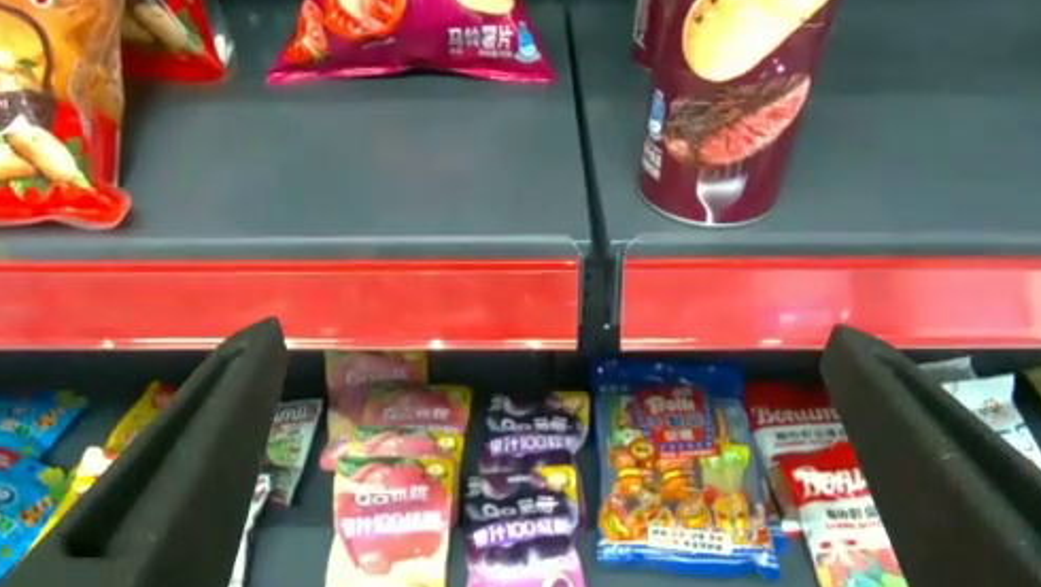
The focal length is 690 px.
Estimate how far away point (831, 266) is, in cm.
28.5
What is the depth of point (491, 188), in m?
0.321
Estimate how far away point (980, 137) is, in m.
0.347
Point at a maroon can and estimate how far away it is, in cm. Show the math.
Position in the image: (742, 32)
Opposite edges: (653, 96), (804, 106)
Size in the image = sqrt((804 - 653)^2 + (106 - 96)^2) = 151 px
Actual size ≈ 6.0 cm
Distance = focal length * actual size / size in the image = 690 * 6.0 / 151 = 27.4 cm
